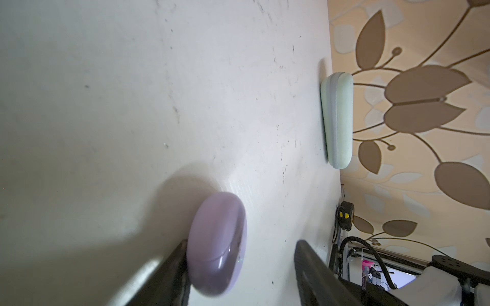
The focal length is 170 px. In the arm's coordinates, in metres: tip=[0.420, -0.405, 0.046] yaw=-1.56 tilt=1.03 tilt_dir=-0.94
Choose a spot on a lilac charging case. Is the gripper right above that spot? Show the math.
Lilac charging case: pixel (217, 240)
Where the gripper would land: (243, 251)
Error right in the picture ~ -0.020 m
Error up in the picture ~ 0.012 m
Picture right, in the arm's axes = (cos(yaw), sin(yaw)) = (cos(-1.56), sin(-1.56)) = (0.011, -1.000)
Picture up, in the arm's axes = (-sin(yaw), cos(yaw)) = (1.000, 0.011)
Move = error right * picture right + error up * picture up = -0.020 * (0.011, -1.000) + 0.012 * (1.000, 0.011) = (0.012, 0.020) m
Goal = tip + move = (0.420, -0.405) + (0.012, 0.020) = (0.432, -0.385) m
Length of the move = sqrt(0.012**2 + 0.020**2) = 0.023 m
Lined up (within 0.02 m)? 0.023 >= 0.02, so no
